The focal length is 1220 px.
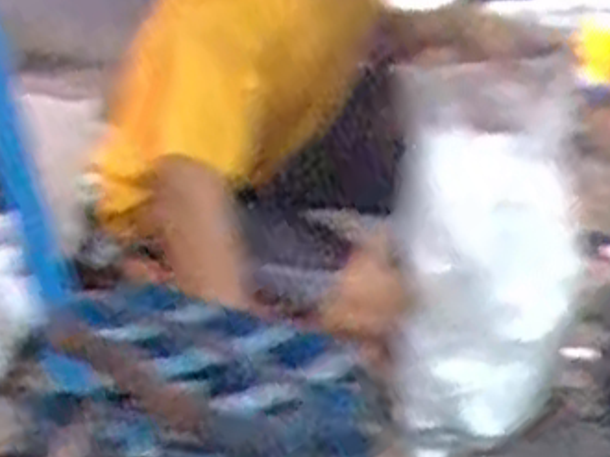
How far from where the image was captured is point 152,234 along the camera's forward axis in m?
1.593

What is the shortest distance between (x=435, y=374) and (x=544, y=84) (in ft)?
1.214

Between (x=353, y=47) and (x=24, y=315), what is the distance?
0.545 metres

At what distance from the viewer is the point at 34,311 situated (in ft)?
5.204

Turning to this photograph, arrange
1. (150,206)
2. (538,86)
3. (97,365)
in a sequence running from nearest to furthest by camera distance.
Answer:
(97,365) < (538,86) < (150,206)

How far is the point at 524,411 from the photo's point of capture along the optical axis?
5.037 ft

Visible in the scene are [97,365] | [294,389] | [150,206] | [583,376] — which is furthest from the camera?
[583,376]

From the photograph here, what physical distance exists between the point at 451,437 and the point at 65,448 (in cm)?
70.6

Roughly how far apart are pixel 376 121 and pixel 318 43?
219mm

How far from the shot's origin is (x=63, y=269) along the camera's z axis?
60.36 inches

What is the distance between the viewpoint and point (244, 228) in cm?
164.7

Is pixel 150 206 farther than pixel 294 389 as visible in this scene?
Yes

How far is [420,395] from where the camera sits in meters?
1.484

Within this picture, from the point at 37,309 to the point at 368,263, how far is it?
427 millimetres

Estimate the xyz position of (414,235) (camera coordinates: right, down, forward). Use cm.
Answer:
(13.1, 0.9, 145.1)

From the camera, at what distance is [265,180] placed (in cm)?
159.6

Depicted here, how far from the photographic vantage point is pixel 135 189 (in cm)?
154.2

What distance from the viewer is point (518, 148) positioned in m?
1.444

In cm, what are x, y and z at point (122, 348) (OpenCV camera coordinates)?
(-13.9, 9.2, 94.2)

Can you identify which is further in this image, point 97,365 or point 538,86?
point 538,86

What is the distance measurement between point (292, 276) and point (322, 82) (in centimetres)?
28.2

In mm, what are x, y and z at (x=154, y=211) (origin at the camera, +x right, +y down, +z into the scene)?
(-189, -21, 1554)
